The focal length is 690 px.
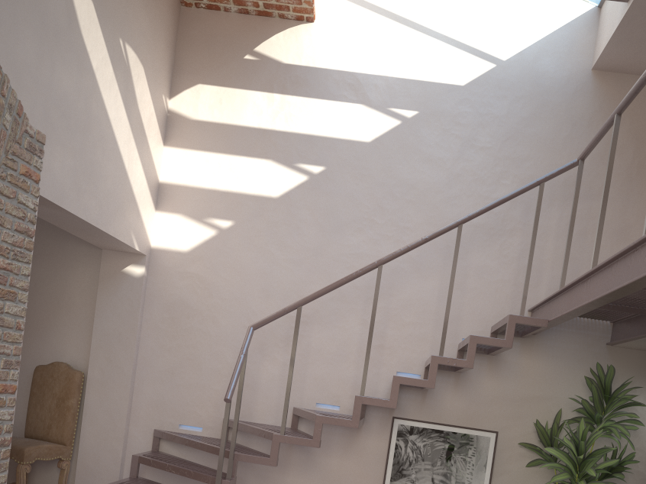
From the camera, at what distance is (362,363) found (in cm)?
590

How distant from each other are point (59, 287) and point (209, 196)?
5.04ft

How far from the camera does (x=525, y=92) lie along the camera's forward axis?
20.5 feet

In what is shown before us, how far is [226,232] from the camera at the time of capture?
6257 mm

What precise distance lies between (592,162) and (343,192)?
2105 mm

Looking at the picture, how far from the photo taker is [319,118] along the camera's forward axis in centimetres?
638

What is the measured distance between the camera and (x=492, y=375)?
5.77m

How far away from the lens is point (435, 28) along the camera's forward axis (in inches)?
253

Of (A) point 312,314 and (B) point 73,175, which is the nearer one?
(B) point 73,175

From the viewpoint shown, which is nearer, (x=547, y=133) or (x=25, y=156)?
(x=25, y=156)

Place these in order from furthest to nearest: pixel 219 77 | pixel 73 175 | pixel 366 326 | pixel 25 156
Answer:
pixel 219 77
pixel 366 326
pixel 73 175
pixel 25 156

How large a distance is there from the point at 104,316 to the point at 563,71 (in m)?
4.38

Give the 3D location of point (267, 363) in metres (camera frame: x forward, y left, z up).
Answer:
(5.98, 0.49, -1.03)

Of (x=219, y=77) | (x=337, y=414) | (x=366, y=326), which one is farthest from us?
(x=219, y=77)

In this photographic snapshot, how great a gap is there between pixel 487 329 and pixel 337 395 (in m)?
1.40

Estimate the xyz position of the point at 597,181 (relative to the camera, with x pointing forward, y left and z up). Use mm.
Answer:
(6030, -2299, 499)

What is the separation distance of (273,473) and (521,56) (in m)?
4.09

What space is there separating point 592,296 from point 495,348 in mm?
1492

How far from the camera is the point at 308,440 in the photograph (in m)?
4.91

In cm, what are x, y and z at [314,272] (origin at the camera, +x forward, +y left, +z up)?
(611, 7, -26)

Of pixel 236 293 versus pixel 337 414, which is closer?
pixel 337 414

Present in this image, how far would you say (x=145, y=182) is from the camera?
6095mm

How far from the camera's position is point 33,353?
6.21m
